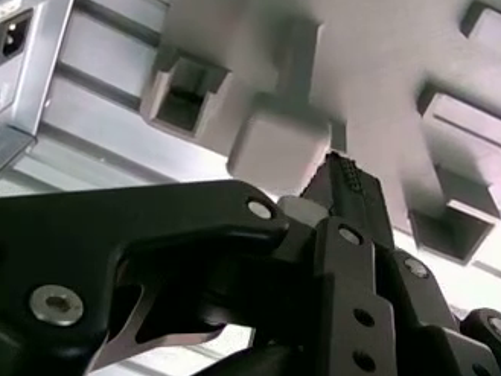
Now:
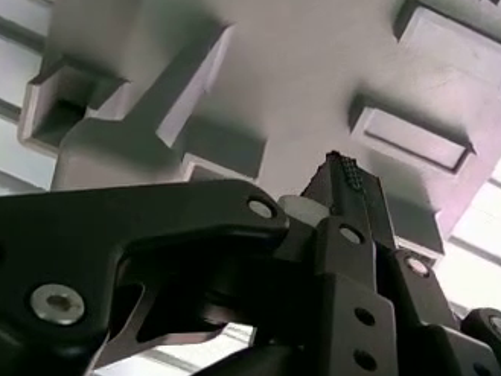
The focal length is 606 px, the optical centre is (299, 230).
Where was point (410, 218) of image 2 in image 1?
[467, 190]
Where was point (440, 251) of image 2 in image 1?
[497, 216]
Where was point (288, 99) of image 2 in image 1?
[368, 87]
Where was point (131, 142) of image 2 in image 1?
[297, 111]
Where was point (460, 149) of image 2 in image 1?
out of view
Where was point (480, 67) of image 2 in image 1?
out of view
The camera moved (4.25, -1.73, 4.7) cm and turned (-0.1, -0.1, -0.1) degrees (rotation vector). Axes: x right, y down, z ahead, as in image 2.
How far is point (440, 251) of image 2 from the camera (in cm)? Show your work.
Match in image 1: (497, 216)
Lens distortion: small
With the camera's turn undone = (497, 216) rotated by (0.1, 0.1, 0.1) degrees = (498, 215)
Shift in x = 498 - 440 = 58 px
Pixels from centre = 498 - 299 = 199 px
Depth = (focal length * move right - pixels from centre * move ahead) / shift = (606 * 4.25 - 199 * 4.7) / 58 = (2575.5 - 935.3) / 58 = 1640.2 / 58 = 28.3 cm
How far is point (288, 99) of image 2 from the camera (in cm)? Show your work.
Match in image 1: (368, 87)
Lens distortion: small
With the camera's turn undone = (368, 87) rotated by (0.1, 0.1, 0.1) degrees = (369, 86)
Shift in x = 369 - 288 = 81 px
Pixels from centre = 369 - 299 = 70 px
Depth = (focal length * move right - pixels from centre * move ahead) / shift = (606 * 4.25 - 70 * 4.7) / 81 = (2575.5 - 329) / 81 = 2246.5 / 81 = 27.7 cm
